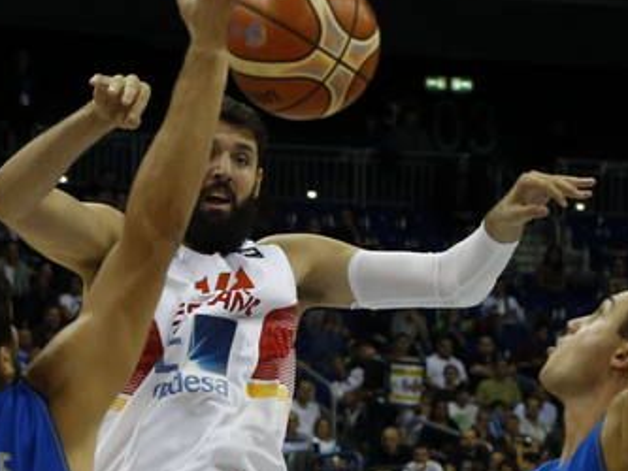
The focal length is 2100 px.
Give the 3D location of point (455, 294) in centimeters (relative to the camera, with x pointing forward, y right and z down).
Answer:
(650, 44, 18)

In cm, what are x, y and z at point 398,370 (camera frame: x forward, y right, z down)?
(2314, 93, 149)

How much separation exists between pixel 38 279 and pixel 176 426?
17913mm

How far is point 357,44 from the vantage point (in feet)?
23.3

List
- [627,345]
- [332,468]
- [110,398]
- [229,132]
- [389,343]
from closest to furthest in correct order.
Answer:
[110,398]
[627,345]
[229,132]
[332,468]
[389,343]

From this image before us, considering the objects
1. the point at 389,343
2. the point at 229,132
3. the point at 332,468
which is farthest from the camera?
the point at 389,343

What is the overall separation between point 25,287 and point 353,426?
13.4 ft

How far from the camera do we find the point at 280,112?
6.91 m

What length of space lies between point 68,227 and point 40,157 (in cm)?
69

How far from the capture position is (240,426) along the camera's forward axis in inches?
241

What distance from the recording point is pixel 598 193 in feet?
101

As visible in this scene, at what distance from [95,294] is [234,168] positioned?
7.20 feet

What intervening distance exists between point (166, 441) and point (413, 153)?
82.5ft

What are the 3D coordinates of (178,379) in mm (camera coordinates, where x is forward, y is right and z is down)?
(6165, -399, 424)

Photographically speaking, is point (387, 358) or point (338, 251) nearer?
point (338, 251)

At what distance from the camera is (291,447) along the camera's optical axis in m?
20.9

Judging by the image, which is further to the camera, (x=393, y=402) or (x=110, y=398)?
(x=393, y=402)

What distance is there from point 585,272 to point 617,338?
23.6 meters

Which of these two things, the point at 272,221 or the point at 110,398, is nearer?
the point at 110,398

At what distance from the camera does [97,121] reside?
4.81m

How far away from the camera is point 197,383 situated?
615 centimetres

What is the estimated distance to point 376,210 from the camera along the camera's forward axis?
1177 inches

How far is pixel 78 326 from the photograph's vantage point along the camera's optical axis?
4.24 metres
